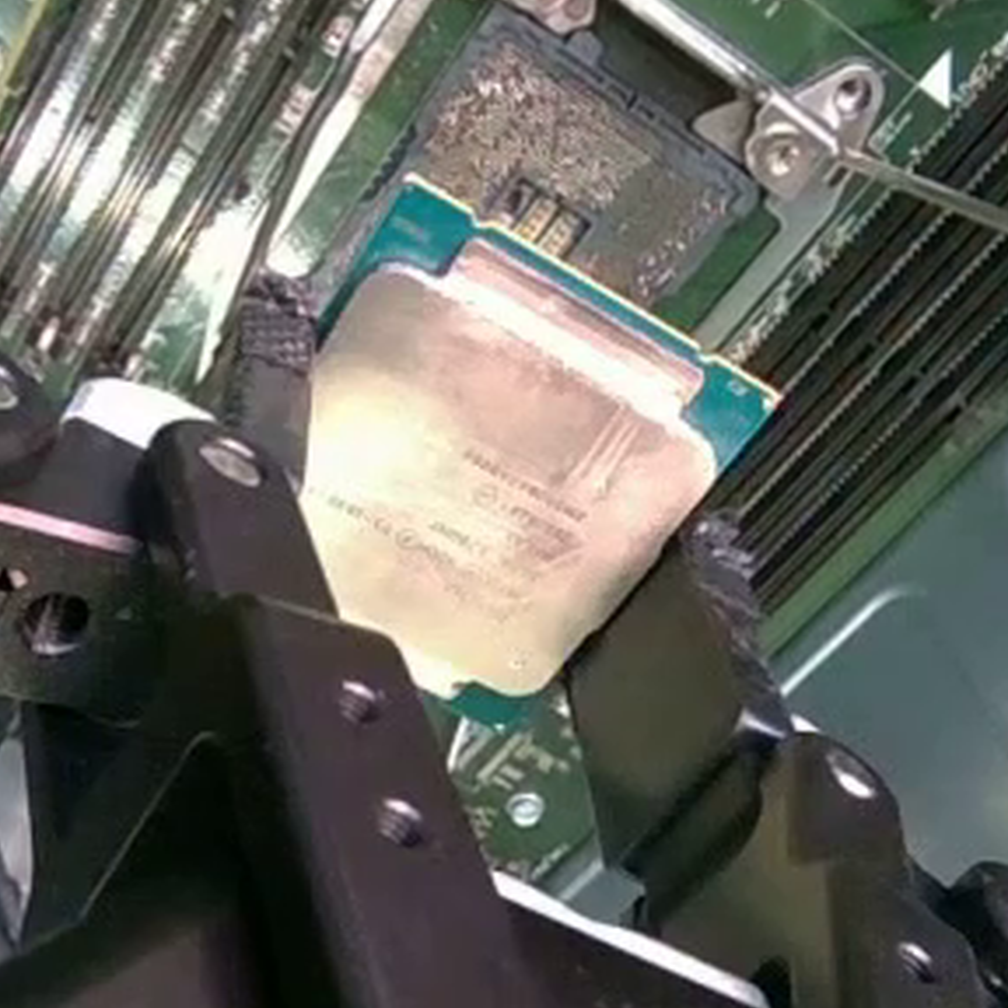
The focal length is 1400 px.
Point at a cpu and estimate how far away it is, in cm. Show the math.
Position in the image: (516, 453)
Edges: (311, 357), (649, 569)
Span in the image = √((649 - 311)² + (569 - 357)²) = 399 px
True span ≈ 4.3 cm
Depth = focal length × true span / span in the image = 1400 × 4.3 / 399 = 15.1 cm
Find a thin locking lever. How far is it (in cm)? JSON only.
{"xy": [1002, 225], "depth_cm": 21.5}
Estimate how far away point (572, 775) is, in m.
0.288
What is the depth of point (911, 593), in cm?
24.6
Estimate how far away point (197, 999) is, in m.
0.069
